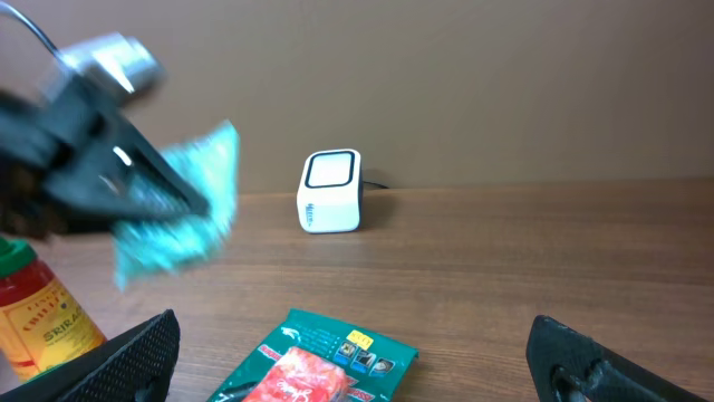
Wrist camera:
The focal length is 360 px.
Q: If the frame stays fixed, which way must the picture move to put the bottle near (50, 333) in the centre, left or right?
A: right
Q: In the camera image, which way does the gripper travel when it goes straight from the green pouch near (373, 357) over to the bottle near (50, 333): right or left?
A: left
